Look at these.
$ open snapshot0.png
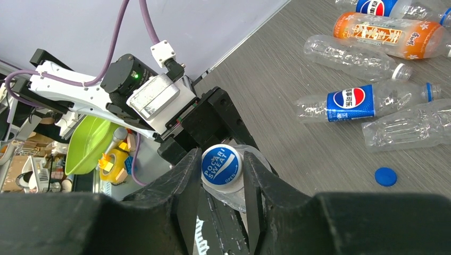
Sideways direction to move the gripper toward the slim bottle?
right
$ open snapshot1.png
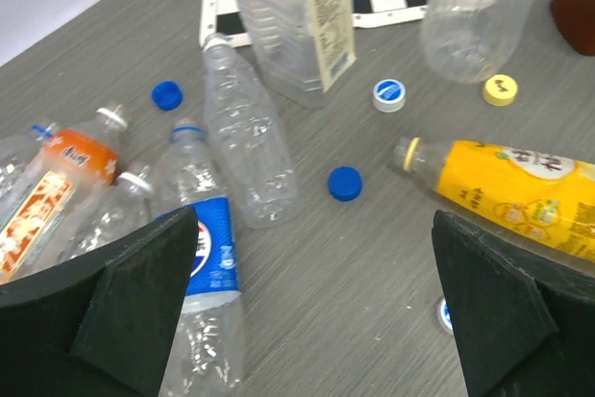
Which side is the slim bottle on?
left
